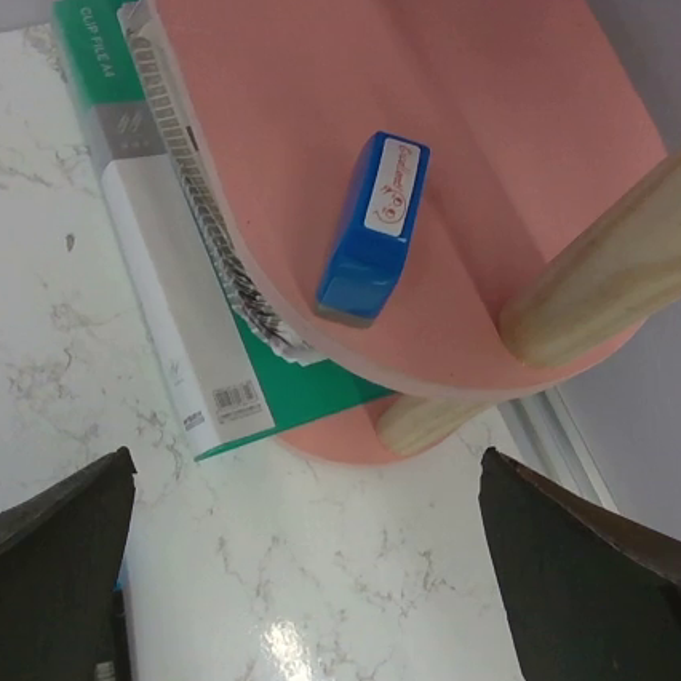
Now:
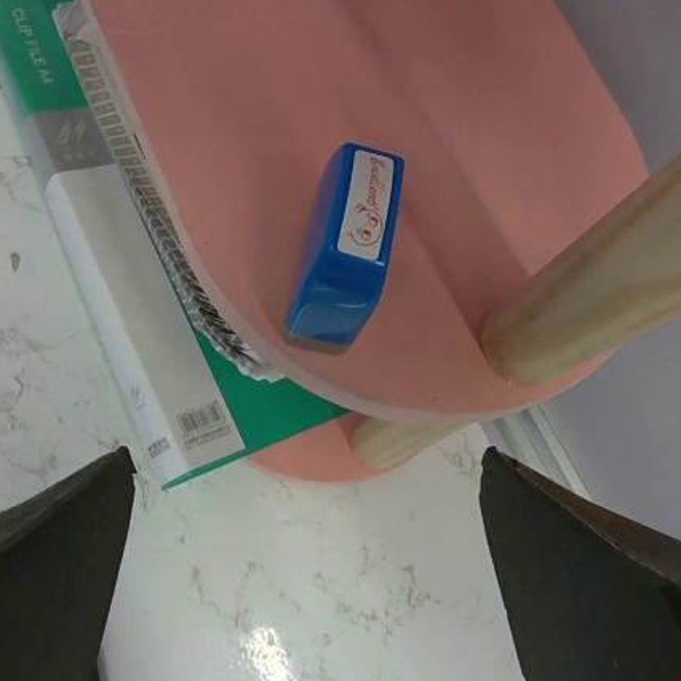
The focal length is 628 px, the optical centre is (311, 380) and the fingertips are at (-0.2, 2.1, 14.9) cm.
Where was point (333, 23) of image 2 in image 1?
[373, 22]
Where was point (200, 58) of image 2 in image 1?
[251, 54]
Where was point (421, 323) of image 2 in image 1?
[442, 304]
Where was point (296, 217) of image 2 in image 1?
[331, 202]
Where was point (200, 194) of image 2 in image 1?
[244, 177]
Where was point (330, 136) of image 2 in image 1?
[365, 127]
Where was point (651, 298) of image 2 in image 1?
[649, 279]
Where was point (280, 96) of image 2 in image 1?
[321, 90]
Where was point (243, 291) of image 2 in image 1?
[280, 268]
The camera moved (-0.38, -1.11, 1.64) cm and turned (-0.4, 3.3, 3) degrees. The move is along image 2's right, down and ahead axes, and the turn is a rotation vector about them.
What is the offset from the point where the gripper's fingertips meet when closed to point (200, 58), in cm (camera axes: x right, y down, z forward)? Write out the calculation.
Same point in image 1: (251, 54)
Lens distortion: small
Corrected for the turn = (251, 54) rotated by (0.4, -3.3, -3) degrees = (197, 50)
Disparity in y = 50 - 58 = -8 px, too small to triangulate
Depth ≈ 21.4 cm
Right of the camera = (x - centre x) × depth / focal length = (200 - 311) × 21.4 / 628 = -3.8 cm
Down from the camera = (y - centre y) × depth / focal length = (58 - 380) × 21.4 / 628 = -11.0 cm
Offset = (right, down, depth) - fingertips = (-3.8, -11.0, 21.4) - (-0.2, 2.1, 14.9) = (-3.6, -13.1, 6.5) cm
Between the fingers? no
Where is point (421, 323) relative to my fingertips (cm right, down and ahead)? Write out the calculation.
Same point in image 1: (442, 304)
Lens distortion: small
Corrected for the turn = (442, 304) rotated by (0.4, -3.3, -3) degrees = (401, 295)
Disparity in y = 295 - 323 = -28 px
Pixels from centre = 295 - 380 = -85 px
Depth = (focal length × move down - pixels from centre × move ahead) / disparity = (628 × (-1.11) - (-85) × 1.64) / (-28) = (-697.08 - (-139.4)) / (-28) = -557.68 / (-28) = 19.9 cm
Right of the camera = (x - centre x) × depth / focal length = (421 - 311) × 19.9 / 628 = 3.5 cm
Down from the camera = (y - centre y) × depth / focal length = (323 - 380) × 19.9 / 628 = -1.8 cm
Offset = (right, down, depth) - fingertips = (3.5, -1.8, 19.9) - (-0.2, 2.1, 14.9) = (3.7, -3.9, 5.0) cm
Between the fingers? no
